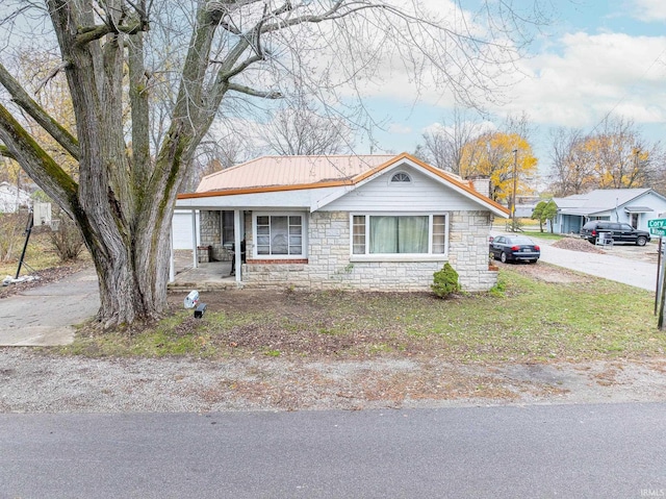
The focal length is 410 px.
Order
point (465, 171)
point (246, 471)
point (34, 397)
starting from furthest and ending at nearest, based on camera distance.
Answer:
point (465, 171) → point (34, 397) → point (246, 471)

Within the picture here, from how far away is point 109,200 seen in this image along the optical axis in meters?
7.00

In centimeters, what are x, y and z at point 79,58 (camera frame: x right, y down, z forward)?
(-402, -302, 652)

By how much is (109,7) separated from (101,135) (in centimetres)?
203

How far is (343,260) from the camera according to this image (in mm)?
11648

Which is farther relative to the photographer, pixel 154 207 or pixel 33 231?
pixel 33 231

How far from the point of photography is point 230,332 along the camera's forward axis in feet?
24.5

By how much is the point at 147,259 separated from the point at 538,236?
116ft

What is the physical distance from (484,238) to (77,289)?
38.4 ft

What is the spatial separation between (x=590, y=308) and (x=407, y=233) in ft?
15.9

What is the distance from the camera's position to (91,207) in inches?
271

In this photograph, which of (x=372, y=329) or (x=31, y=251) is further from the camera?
(x=31, y=251)

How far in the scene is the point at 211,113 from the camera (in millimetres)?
7766

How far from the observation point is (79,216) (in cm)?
707

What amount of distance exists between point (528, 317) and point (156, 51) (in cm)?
882

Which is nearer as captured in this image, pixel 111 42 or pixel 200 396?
pixel 200 396

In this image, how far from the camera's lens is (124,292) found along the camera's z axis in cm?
738

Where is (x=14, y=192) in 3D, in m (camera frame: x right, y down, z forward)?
(-17.67, -3.17, 22.81)

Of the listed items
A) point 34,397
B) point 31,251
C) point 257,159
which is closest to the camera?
point 34,397

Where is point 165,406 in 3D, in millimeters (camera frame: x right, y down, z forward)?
(-1914, 1801, 4719)

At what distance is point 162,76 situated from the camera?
26.3 feet

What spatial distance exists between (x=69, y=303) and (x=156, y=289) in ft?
11.7

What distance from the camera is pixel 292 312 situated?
30.1 ft
